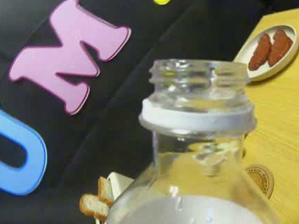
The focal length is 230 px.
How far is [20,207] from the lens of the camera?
0.640m

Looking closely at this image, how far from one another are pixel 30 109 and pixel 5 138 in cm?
14.6

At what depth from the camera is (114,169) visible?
0.731 metres

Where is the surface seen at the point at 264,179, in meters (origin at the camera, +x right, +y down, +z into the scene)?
(0.189, 0.129, 0.328)

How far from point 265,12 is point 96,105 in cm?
88.2

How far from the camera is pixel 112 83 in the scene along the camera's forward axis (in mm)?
729

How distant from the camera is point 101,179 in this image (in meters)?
0.470

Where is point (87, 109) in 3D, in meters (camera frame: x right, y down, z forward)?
(-0.201, -0.013, 0.712)

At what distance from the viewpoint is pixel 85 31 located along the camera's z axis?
702 millimetres

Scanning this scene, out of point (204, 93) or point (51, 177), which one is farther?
point (51, 177)

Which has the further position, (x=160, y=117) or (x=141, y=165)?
(x=141, y=165)

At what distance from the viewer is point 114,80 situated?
28.76 inches

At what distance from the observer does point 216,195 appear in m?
0.068

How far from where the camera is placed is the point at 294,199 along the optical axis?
0.836 ft

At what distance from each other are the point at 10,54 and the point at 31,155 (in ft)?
1.278

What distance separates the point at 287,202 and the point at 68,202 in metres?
0.674

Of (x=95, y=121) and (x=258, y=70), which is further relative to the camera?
(x=95, y=121)
